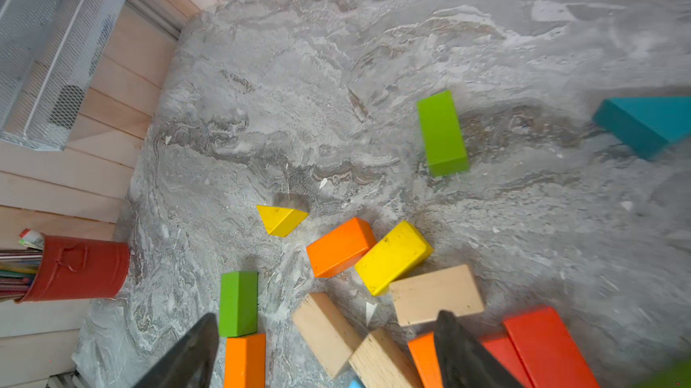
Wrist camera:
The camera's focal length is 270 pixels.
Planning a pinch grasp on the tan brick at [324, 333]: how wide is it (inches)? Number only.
1.5
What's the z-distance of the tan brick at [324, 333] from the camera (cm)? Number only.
23.1
